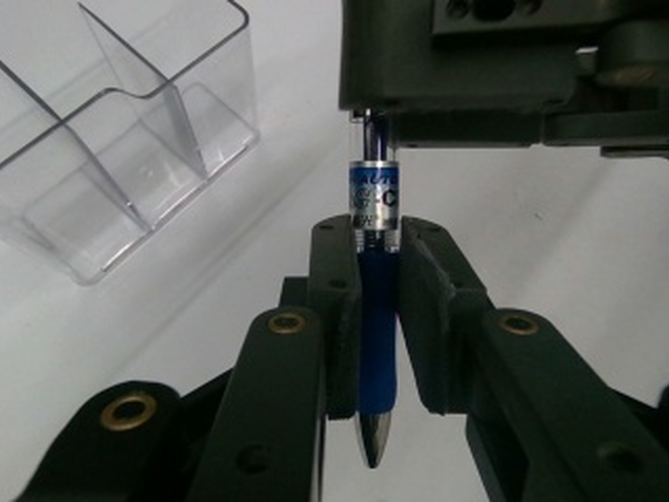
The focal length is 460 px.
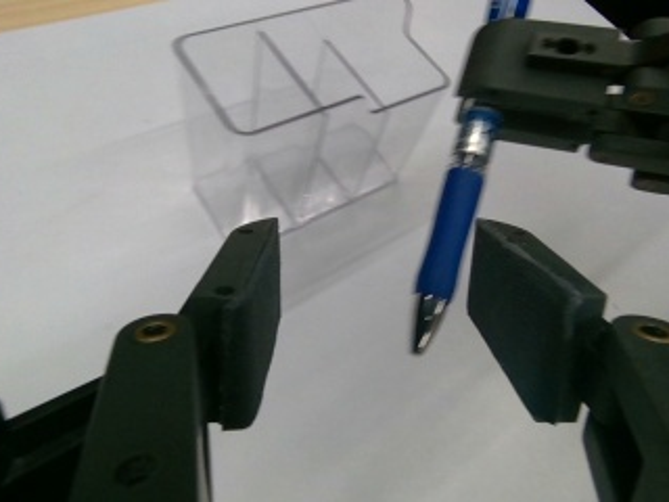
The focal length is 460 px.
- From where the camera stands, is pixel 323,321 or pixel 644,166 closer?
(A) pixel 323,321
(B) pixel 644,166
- B
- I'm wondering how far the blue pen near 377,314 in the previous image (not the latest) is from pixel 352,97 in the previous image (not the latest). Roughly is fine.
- 5 centimetres.
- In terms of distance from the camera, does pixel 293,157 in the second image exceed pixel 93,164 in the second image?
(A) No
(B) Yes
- A
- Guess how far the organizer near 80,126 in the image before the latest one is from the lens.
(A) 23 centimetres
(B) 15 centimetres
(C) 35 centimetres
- B
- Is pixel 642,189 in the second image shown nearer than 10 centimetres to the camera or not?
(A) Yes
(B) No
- B
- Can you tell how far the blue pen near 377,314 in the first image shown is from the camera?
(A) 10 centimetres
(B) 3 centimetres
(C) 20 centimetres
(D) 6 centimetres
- A
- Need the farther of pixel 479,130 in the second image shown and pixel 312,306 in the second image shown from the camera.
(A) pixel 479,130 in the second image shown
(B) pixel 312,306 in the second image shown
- B
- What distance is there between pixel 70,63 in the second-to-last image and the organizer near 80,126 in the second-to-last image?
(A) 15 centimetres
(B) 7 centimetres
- B
